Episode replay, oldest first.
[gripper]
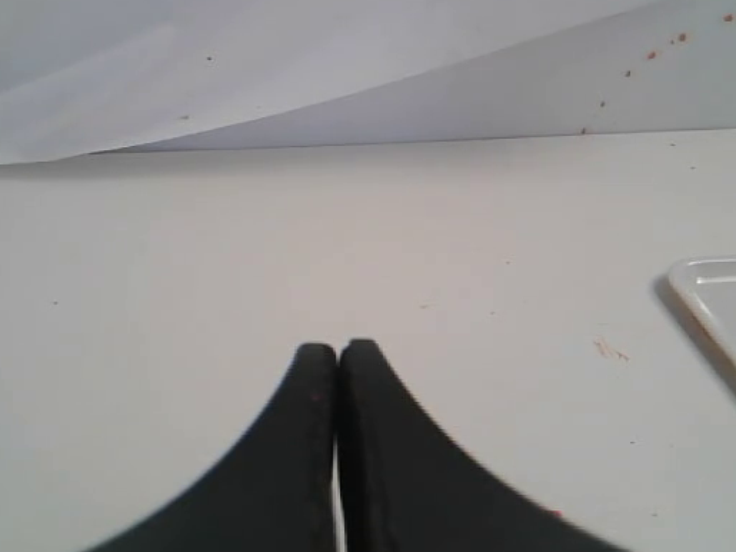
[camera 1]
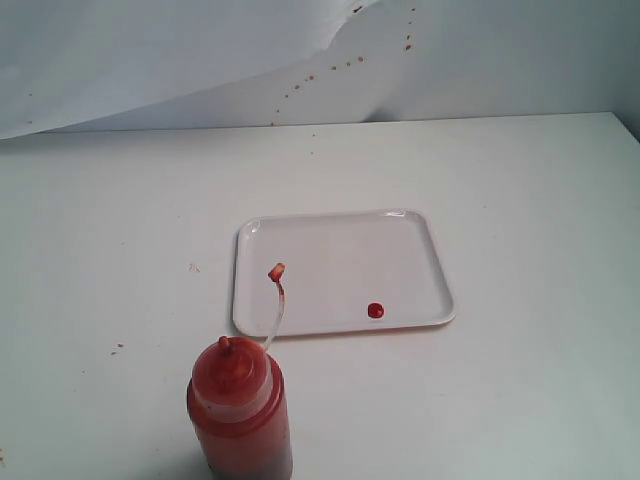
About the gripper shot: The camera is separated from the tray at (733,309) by 45 cm.
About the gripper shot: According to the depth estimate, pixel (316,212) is 57 cm from the camera.
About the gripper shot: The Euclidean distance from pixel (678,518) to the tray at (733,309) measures 17 cm.
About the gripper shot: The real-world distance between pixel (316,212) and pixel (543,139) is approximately 26 cm.
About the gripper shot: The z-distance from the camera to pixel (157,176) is 64 cm.
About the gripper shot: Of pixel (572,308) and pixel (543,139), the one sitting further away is pixel (543,139).
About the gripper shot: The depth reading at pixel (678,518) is 33 cm.
